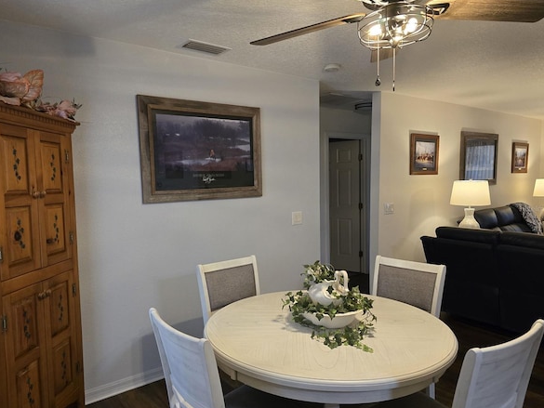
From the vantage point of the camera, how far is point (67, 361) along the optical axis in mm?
2023

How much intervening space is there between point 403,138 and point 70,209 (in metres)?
3.54

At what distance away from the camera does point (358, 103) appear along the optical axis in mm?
4806

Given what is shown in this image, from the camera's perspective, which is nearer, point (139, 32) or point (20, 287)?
point (20, 287)

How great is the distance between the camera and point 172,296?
2.75m

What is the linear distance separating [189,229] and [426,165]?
10.4 ft

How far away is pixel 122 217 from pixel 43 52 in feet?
3.52

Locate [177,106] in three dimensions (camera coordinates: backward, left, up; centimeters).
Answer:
(-269, 67, 69)

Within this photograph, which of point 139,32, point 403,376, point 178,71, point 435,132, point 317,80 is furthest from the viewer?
point 435,132

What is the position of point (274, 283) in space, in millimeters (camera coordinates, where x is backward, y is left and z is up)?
(-3332, -23, -702)

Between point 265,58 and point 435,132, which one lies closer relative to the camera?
point 265,58

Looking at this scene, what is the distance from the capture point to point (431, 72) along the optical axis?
333 cm

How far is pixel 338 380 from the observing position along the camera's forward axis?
1.30 metres

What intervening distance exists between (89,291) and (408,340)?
1.91m

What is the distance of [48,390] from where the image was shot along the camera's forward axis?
1.87 m

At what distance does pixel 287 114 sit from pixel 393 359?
7.74 ft

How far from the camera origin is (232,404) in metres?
1.60

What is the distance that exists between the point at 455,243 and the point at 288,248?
4.98ft

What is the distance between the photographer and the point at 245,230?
10.2 ft

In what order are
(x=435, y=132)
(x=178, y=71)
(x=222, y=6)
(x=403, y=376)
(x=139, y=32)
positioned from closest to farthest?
(x=403, y=376) < (x=222, y=6) < (x=139, y=32) < (x=178, y=71) < (x=435, y=132)

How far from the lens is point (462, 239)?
11.4 ft

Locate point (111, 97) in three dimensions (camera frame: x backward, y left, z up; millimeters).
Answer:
(-2442, 1041, 692)

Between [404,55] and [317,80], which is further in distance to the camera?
[317,80]
